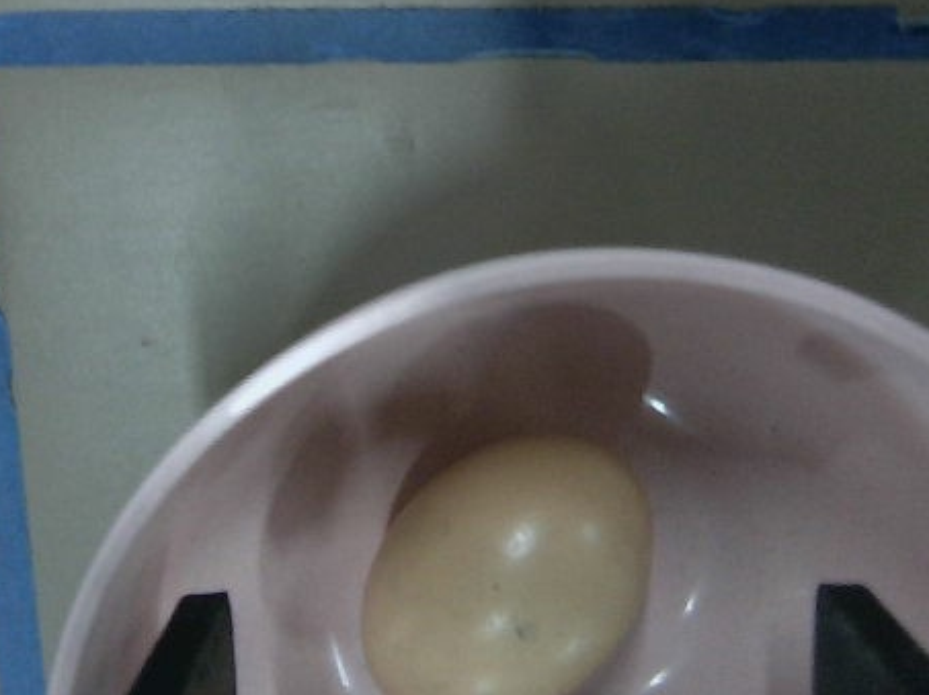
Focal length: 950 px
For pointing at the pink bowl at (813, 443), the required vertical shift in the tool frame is up.
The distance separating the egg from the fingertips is 0.8 cm.
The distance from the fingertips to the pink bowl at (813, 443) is 6.4 cm.
